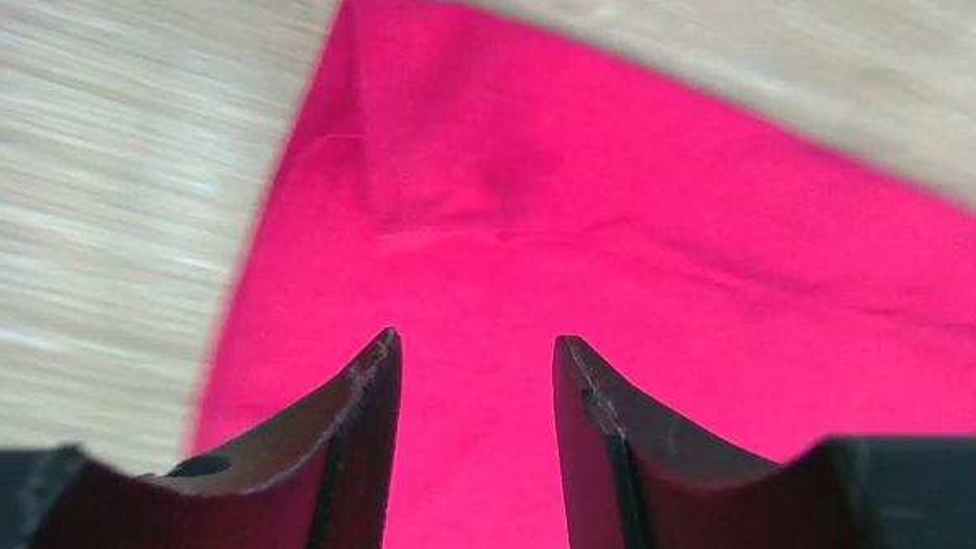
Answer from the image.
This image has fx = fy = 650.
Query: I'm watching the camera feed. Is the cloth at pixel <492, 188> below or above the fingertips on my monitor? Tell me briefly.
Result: In the photo, the cloth at pixel <492, 188> is above the fingertips.
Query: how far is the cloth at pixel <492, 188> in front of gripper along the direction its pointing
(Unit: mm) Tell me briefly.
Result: Something like 101 mm.
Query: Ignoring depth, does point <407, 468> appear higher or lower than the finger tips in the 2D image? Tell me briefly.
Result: In the 2D image, point <407, 468> appears lower than the finger tips.
